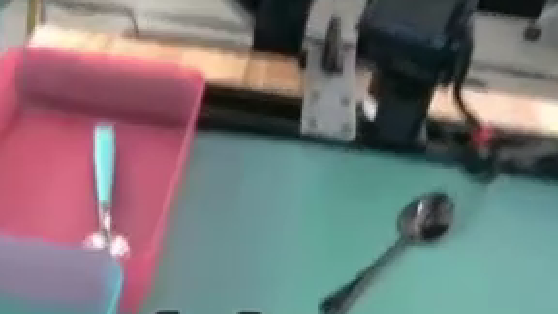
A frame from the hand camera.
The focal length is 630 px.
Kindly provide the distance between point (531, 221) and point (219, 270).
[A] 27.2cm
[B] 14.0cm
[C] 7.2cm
A
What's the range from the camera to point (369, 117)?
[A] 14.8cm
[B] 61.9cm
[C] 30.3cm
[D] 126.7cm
B
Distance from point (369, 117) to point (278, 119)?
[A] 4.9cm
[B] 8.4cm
B
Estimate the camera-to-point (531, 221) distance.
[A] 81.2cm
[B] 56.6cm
B
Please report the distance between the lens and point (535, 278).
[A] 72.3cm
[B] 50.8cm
B
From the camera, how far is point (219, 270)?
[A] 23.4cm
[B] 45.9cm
B
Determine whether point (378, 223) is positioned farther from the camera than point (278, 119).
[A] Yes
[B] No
B
